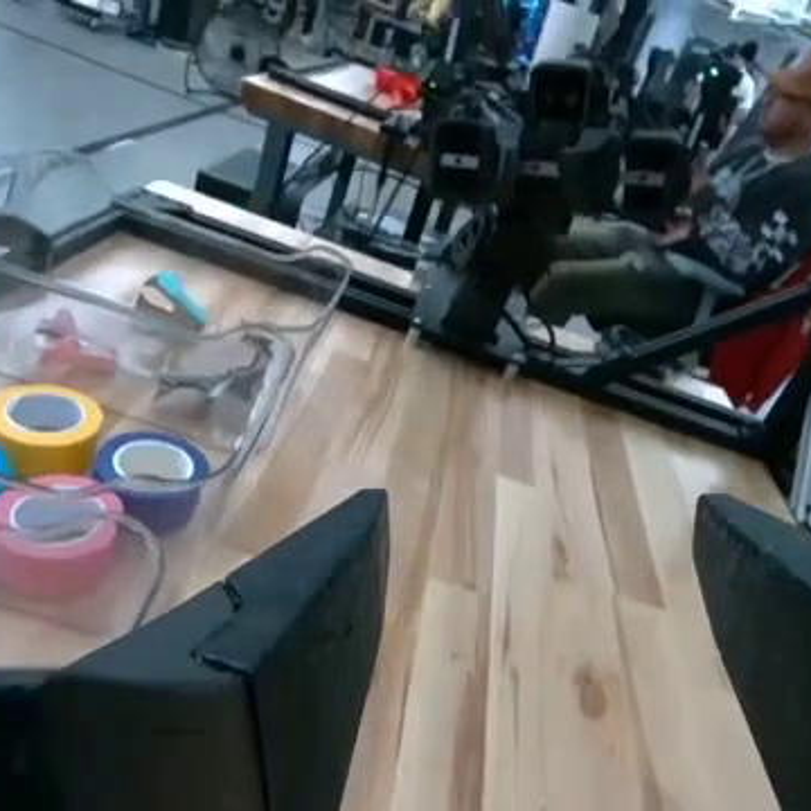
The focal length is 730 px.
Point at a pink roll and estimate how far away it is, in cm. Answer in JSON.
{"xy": [48, 564], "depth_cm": 34.8}
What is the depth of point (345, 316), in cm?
76.1
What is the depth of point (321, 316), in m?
0.718
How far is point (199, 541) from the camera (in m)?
0.426
